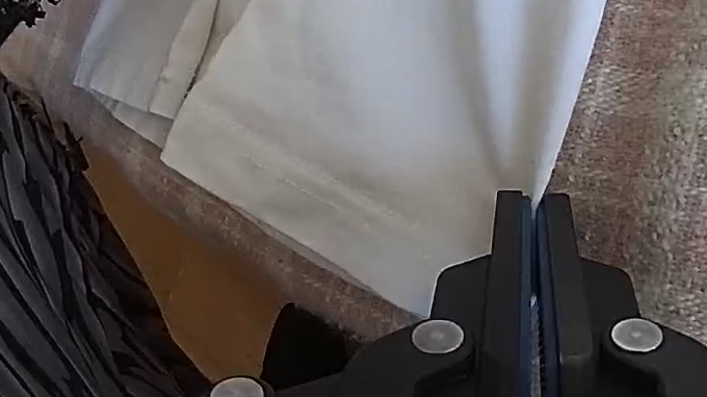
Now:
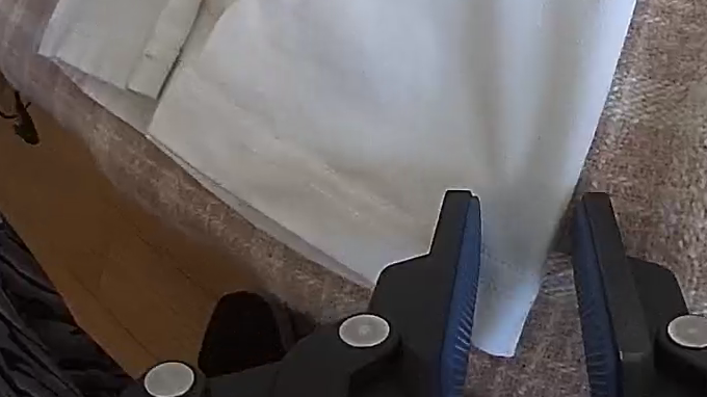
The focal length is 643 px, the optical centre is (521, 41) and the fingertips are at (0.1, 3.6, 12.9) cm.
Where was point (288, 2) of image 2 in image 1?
[288, 19]
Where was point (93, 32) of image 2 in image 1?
[121, 60]
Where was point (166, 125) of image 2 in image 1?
[179, 147]
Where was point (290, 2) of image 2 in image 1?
[290, 19]
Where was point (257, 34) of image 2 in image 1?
[258, 54]
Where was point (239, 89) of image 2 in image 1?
[245, 109]
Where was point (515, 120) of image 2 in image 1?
[502, 119]
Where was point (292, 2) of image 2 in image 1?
[292, 19]
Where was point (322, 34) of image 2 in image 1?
[320, 48]
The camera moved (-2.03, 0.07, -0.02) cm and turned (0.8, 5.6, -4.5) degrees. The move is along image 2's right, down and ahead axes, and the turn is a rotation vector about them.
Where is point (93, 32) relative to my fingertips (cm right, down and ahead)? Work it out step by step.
Same point in image 1: (121, 60)
Lens distortion: too large to triangulate
Estimated depth ≈ 21.6 cm
Right of the camera ≈ -17.2 cm
Down from the camera ≈ -0.4 cm
Offset = (right, down, depth) - fingertips = (-17.2, -0.4, 21.6) - (0.1, 3.6, 12.9) = (-17.3, -4.0, 8.7) cm
Between the fingers? no
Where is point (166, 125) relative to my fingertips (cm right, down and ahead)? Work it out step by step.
Same point in image 1: (179, 147)
Lens distortion: significant, but it mostly cancels in the depth
Corrected for the turn = (179, 147) rotated by (-0.8, -5.6, 4.5) degrees = (85, 132)
Disparity in x = 85 - 166 = -81 px
Pixels from centre = 85 - 521 = -436 px
Depth = (focal length * move right - pixels from centre * move ahead) / disparity = (643 * (-2.03) - (-436) * (-0.02)) / (-81) = (-1305.29 - 8.72) / (-81) = -1314.01 / (-81) = 16.2 cm
Right of the camera ≈ -10.1 cm
Down from the camera ≈ 2.4 cm
Offset = (right, down, depth) - fingertips = (-10.1, 2.4, 16.2) - (0.1, 3.6, 12.9) = (-10.2, -1.2, 3.3) cm
Between the fingers? no
